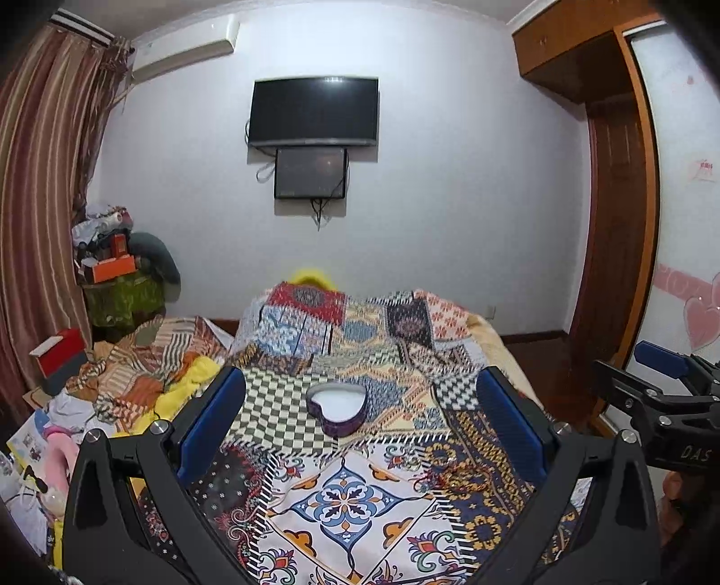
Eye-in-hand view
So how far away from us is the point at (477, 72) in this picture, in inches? 52.0
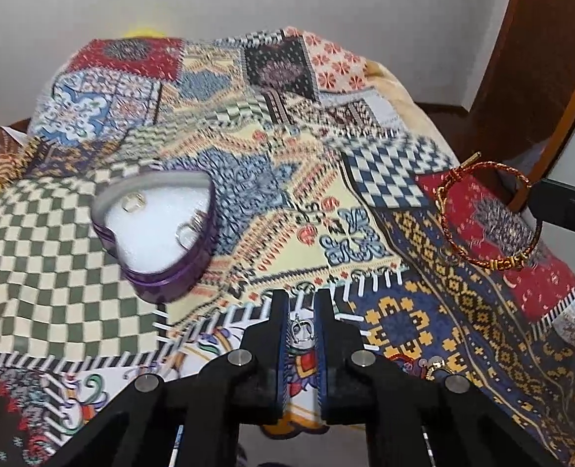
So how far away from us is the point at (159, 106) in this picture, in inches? 17.9
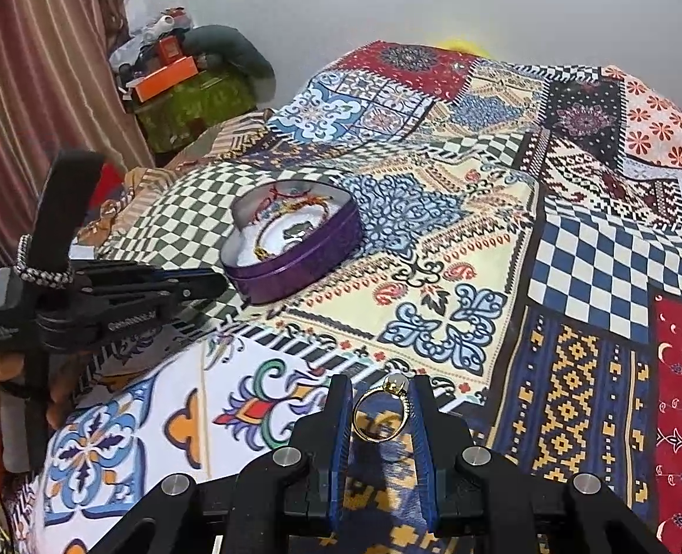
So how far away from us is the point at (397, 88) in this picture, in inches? 21.3
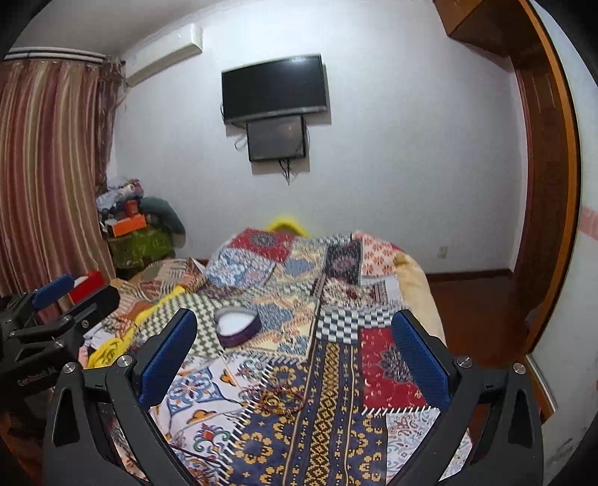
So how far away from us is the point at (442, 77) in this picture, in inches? 42.2
